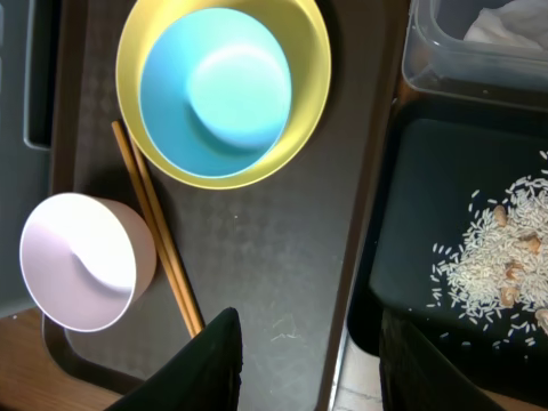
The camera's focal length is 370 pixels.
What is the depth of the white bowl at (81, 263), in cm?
33.2
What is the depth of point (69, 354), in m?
0.384
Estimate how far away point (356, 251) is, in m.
0.298
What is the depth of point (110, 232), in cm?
35.1
